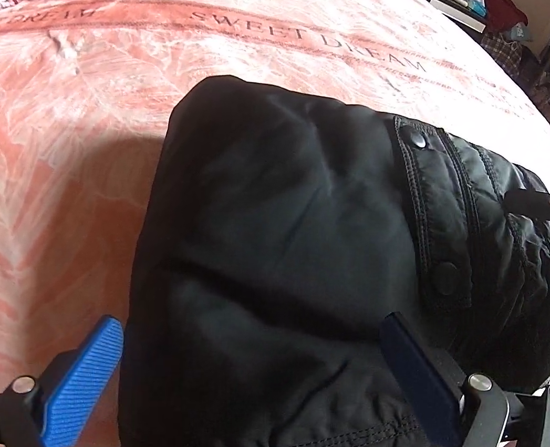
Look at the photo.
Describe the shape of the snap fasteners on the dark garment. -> The snap fasteners are round.
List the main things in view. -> A black padded garment with snaps, a pinkish patterned fabric cover, two gripper fingers with blue on them, and some dark clutter in the top right corner are in view.
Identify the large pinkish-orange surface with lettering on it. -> It is a patterned fabric cover, apparently a bedspread, with the words "SWEET DREAM" on it.
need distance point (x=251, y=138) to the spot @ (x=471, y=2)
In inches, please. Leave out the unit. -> 80.5
